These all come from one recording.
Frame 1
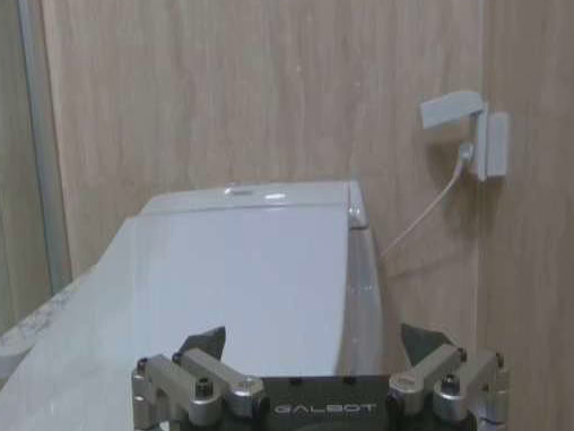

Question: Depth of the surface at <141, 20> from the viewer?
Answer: 91.3cm

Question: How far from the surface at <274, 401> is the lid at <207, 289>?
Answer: 35.0cm

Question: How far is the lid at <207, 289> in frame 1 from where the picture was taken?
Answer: 46.5cm

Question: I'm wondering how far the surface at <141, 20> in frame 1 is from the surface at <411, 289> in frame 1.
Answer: 82.2cm

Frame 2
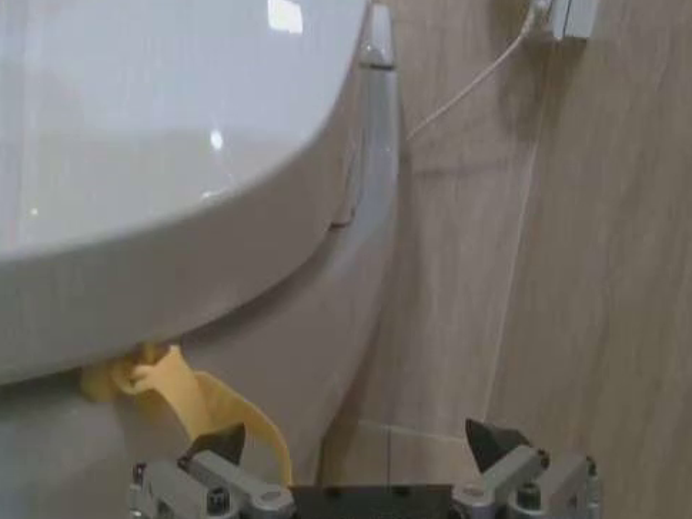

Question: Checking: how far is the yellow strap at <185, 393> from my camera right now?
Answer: 19.6cm

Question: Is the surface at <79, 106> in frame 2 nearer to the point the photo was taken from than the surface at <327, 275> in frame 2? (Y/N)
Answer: Y

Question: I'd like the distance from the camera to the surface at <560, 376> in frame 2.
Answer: 61.1cm

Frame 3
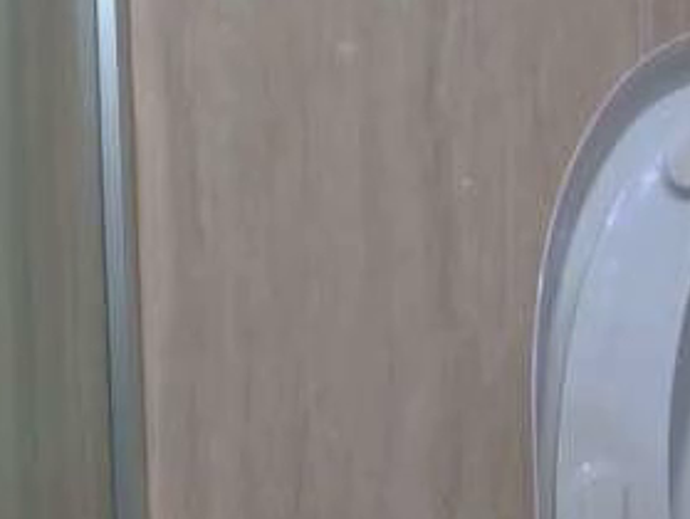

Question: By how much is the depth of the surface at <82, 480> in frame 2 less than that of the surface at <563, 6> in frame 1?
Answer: 30.2cm

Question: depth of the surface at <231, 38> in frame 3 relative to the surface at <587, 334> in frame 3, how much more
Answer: 37.1cm

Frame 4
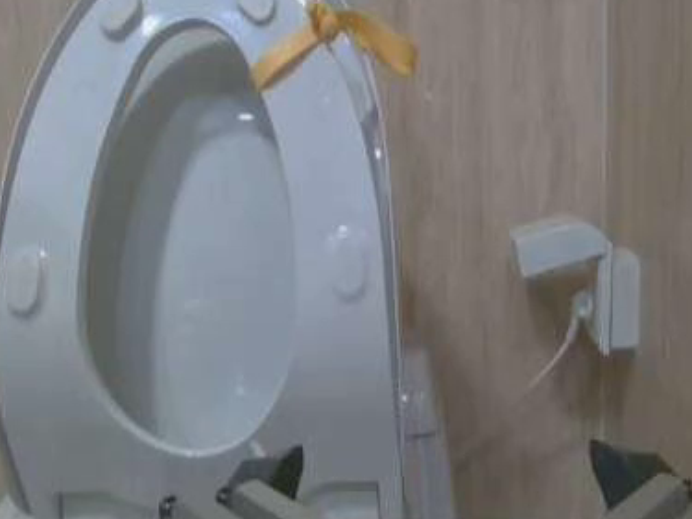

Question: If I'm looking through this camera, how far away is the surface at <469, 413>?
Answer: 90.4cm

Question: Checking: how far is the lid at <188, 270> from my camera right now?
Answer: 63.9cm

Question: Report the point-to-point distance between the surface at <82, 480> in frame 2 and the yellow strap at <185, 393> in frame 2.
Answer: 5.1cm

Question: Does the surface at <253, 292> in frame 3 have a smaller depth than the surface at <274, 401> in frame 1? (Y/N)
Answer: N

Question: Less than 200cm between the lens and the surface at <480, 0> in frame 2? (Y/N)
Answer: Y

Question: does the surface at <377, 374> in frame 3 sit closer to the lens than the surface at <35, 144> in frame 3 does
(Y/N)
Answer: N

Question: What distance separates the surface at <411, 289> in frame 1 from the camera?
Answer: 86.0cm

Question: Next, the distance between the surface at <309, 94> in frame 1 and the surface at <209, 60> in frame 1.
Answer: 25.1cm

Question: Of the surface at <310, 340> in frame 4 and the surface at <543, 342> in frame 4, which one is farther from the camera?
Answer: the surface at <543, 342> in frame 4

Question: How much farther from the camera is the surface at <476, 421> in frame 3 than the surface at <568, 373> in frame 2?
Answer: 35.2cm

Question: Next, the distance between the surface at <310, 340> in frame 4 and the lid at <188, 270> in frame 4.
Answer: 17.5cm

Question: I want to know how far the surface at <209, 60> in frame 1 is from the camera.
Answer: 89.6cm

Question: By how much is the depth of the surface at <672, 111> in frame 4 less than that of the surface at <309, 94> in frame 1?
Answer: 25.1cm

